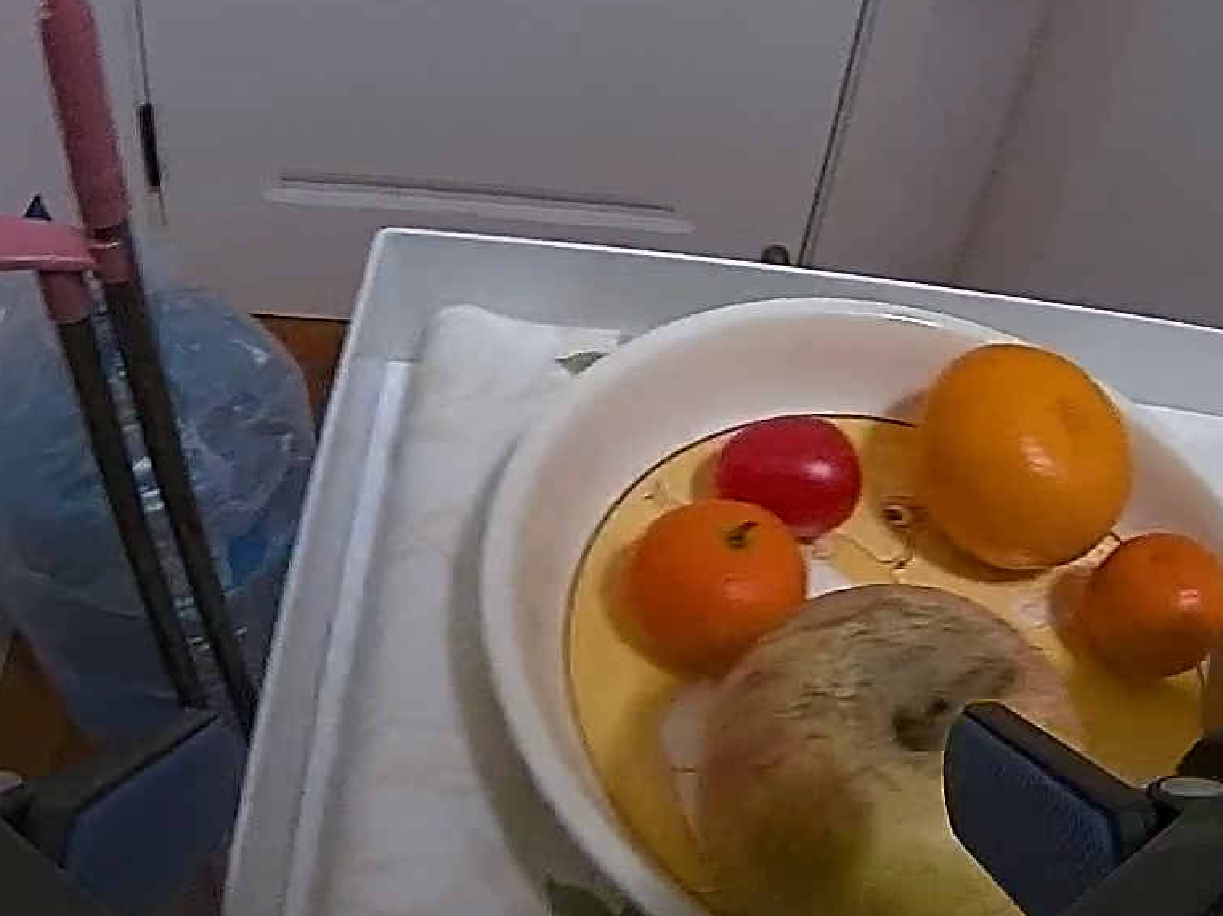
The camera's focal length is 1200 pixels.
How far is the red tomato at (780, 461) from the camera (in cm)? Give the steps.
Physical span ≈ 3.4 cm
Endpoints: (732, 436), (858, 503)
Span in pixels = √((858 − 732)² + (503 − 436)²) = 143 px
Distance from the camera = focal length × physical span ÷ span in pixels = 1200 × 3.4 ÷ 143 = 28.5 cm
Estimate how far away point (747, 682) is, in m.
0.199
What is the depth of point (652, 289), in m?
0.321
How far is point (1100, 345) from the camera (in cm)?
33.3
